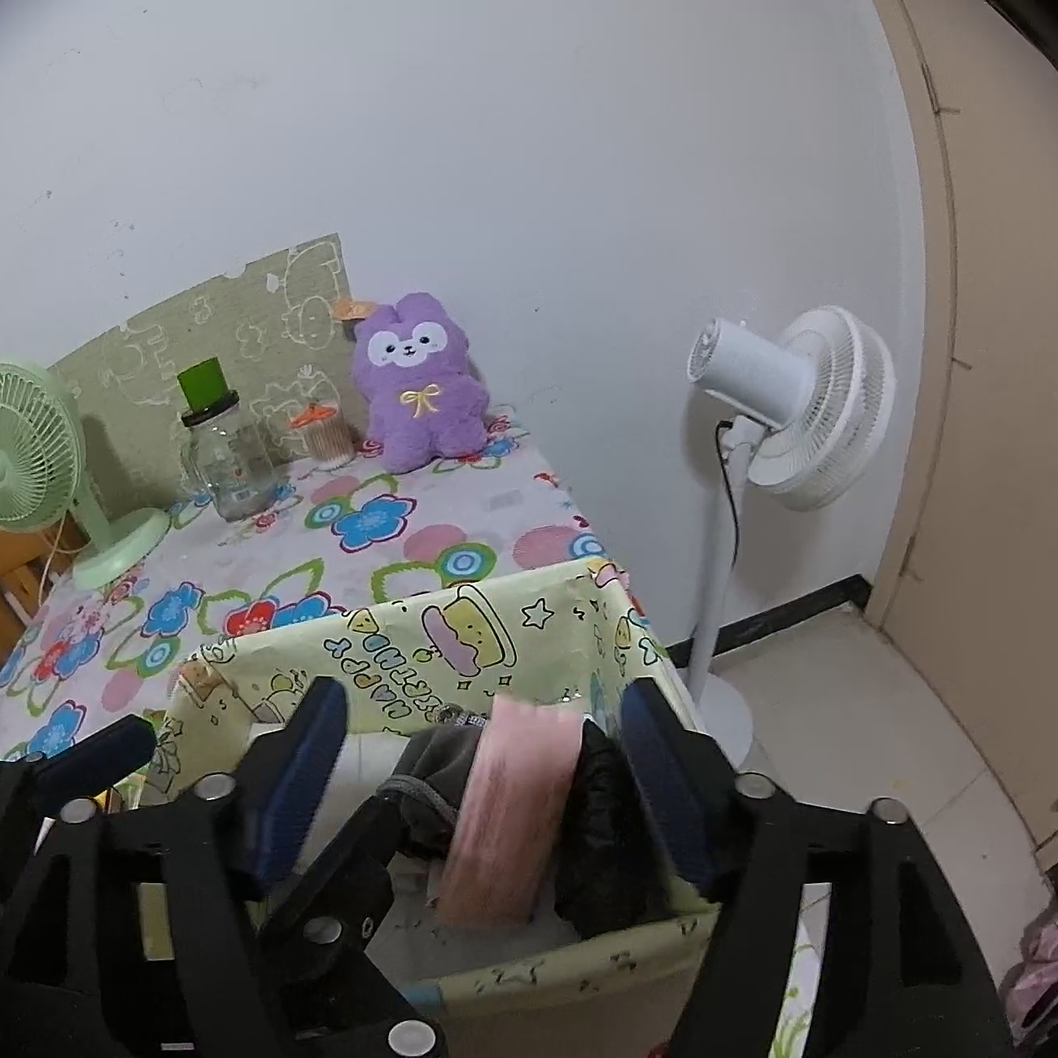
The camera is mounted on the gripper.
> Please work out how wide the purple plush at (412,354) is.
122mm.
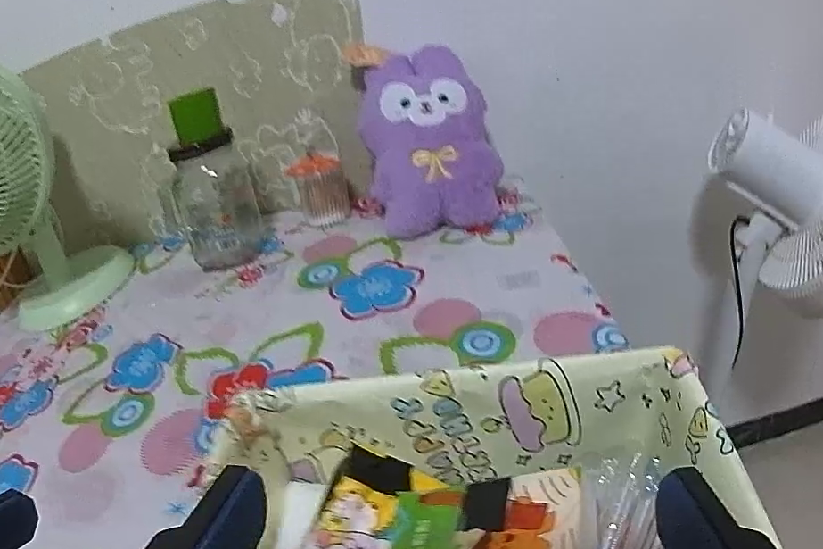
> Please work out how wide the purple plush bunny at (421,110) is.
122mm.
